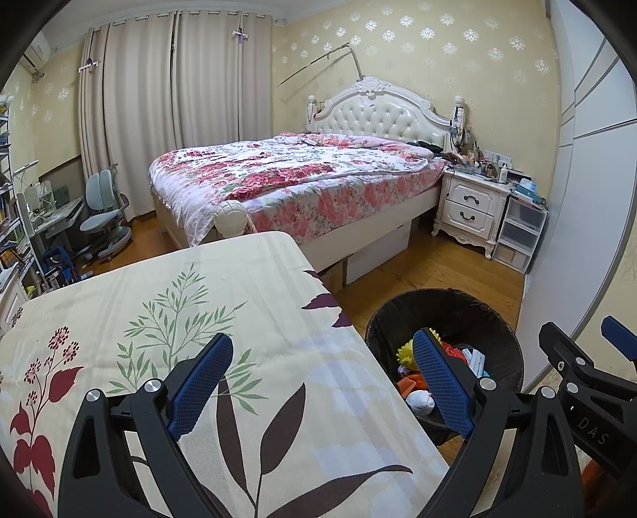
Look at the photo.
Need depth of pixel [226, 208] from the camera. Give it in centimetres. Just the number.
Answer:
57.4
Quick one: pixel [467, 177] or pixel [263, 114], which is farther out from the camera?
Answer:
pixel [263, 114]
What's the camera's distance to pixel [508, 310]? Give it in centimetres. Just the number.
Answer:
107.4
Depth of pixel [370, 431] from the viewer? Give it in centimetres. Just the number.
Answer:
16.7
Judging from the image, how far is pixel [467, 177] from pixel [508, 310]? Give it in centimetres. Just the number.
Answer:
92.9
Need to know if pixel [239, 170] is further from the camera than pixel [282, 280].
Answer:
Yes.
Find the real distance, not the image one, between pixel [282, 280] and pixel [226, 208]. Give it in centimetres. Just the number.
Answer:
34.8
